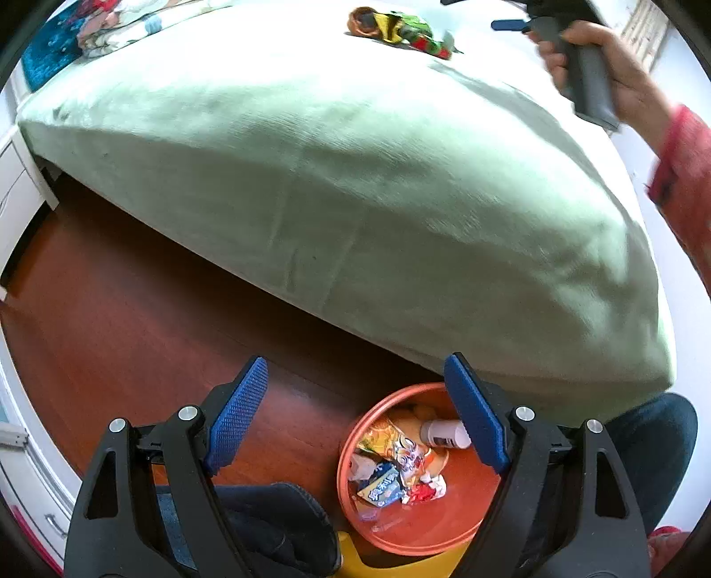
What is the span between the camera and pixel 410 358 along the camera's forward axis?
335mm

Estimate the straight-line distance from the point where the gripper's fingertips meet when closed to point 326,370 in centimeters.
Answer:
44.3

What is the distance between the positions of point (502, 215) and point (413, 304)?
0.376 ft

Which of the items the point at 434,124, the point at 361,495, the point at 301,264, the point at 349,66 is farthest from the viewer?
the point at 361,495

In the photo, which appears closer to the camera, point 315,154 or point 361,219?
point 315,154

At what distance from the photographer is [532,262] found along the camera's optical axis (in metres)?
0.15

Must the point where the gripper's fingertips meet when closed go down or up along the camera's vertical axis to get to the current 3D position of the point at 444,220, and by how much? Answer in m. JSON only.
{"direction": "up", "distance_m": 0.077}

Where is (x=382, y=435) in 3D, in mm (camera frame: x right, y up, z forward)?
(37, -214, 360)

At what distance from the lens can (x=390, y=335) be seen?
29.5cm

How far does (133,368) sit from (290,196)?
0.61 meters

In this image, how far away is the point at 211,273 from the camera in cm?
59.2

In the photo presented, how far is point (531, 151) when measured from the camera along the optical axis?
14.1 centimetres

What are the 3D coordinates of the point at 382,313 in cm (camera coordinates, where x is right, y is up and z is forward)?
(2.4, -2.4, 26.8)

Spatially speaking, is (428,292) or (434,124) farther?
(428,292)

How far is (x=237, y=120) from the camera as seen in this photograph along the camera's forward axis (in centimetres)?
15.3

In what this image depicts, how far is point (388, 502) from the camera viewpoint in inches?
13.41

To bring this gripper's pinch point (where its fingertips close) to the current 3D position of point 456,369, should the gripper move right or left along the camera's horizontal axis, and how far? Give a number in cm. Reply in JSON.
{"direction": "right", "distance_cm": 4.0}

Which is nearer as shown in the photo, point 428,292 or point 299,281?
point 428,292

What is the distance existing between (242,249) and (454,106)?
251 millimetres

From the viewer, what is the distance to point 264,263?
0.950 ft

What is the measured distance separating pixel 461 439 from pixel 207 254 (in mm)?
461

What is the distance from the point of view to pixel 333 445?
486 millimetres

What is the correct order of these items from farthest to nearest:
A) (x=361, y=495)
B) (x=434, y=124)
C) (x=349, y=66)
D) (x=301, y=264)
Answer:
1. (x=361, y=495)
2. (x=301, y=264)
3. (x=349, y=66)
4. (x=434, y=124)

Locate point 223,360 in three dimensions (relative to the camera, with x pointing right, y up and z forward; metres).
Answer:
(-0.283, -0.151, 0.514)

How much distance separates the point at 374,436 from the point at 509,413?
0.33m

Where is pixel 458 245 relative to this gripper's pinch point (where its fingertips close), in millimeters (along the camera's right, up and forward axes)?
(66, 63, 39)

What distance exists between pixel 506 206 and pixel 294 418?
0.52 meters
